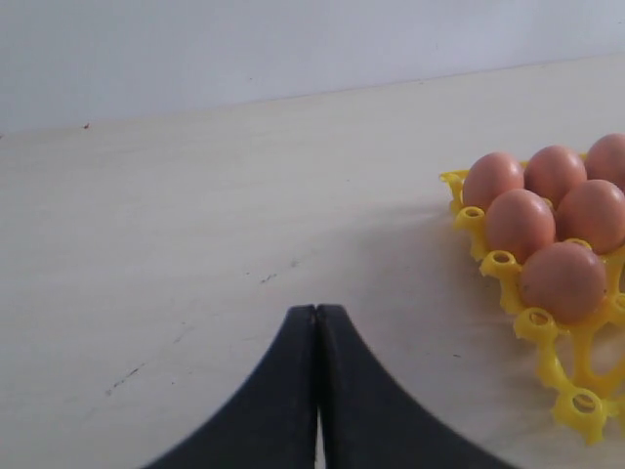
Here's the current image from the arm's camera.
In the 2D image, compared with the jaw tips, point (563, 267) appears higher.
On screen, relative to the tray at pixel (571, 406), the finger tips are higher.
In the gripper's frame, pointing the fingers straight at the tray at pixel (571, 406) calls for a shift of 12.3 cm to the right and 9.6 cm down.
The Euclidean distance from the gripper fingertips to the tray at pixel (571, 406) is 17.6 cm.
